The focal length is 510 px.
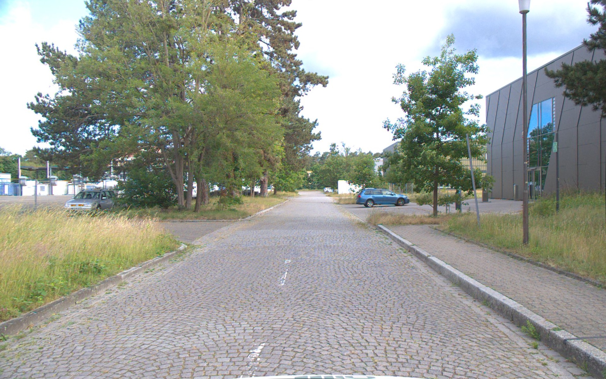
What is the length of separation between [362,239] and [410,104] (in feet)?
32.6

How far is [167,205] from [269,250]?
1685 centimetres

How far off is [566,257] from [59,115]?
31.1m

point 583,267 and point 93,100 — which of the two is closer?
point 583,267

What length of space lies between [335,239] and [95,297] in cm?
852

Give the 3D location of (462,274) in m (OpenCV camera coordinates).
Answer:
(2.66, 1.45, 8.78)

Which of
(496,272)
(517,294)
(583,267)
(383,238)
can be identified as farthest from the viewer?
(383,238)

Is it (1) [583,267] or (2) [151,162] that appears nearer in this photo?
(1) [583,267]

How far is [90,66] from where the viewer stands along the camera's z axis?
2290 centimetres

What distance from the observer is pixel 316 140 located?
6619 centimetres

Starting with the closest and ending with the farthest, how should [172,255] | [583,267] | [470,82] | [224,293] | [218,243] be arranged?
1. [224,293]
2. [583,267]
3. [172,255]
4. [218,243]
5. [470,82]

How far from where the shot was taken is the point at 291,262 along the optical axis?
34.8 feet

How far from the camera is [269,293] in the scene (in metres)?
7.38

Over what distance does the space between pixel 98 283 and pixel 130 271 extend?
1.40 metres

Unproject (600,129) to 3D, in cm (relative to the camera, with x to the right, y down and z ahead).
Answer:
(1785, -329, 3113)

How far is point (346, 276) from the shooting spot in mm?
9115

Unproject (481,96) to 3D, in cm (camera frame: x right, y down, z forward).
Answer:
(750, -369, 2201)

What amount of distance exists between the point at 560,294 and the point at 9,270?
25.0 feet

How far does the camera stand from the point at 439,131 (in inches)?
855

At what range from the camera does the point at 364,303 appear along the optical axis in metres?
6.81

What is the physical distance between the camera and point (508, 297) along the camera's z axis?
687 centimetres

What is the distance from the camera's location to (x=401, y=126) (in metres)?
22.1

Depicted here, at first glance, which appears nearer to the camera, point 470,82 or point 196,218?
point 470,82
